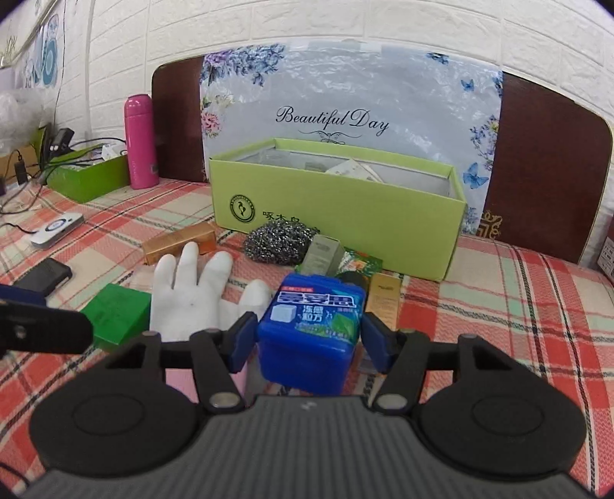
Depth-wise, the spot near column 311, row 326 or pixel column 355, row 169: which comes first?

the spot near column 311, row 326

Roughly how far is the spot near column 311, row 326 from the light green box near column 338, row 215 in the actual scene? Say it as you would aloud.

seventeen centimetres

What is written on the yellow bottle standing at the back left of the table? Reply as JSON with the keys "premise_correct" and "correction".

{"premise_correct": false, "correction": "The bottle at the back left is pink, not yellow."}

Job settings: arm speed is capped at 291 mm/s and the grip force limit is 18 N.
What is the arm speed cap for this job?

The arm speed is capped at 291 mm/s.

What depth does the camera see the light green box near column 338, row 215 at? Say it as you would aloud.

twenty-seven centimetres

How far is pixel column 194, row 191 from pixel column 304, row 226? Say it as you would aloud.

twenty-nine centimetres

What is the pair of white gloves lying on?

A plaid tablecloth

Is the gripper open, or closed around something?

Closed around a blue object

